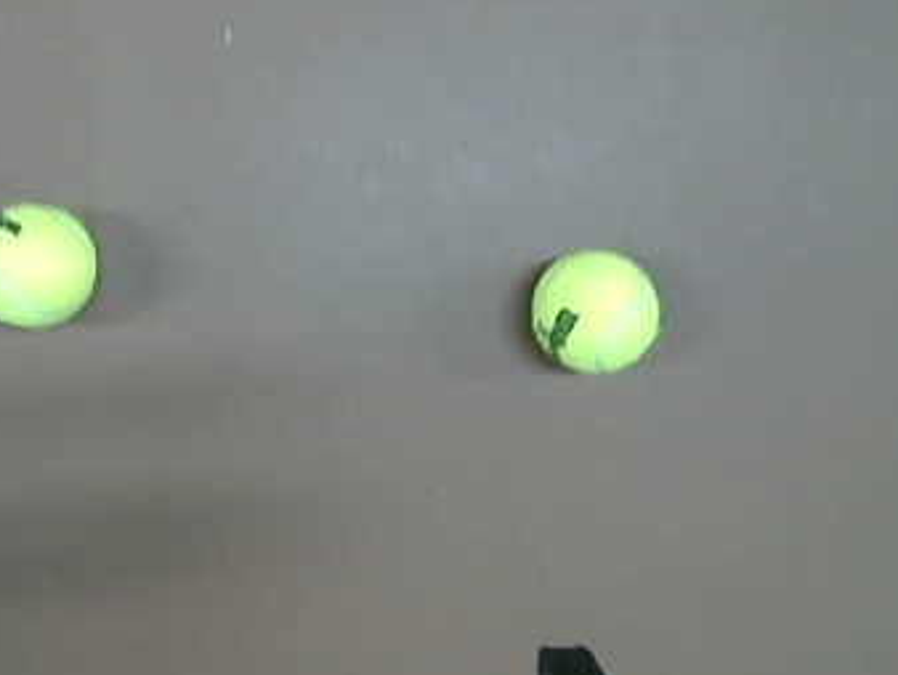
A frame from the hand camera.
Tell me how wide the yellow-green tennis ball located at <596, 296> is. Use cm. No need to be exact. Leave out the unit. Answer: 7
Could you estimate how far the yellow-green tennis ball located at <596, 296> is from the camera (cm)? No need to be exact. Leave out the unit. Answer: 55
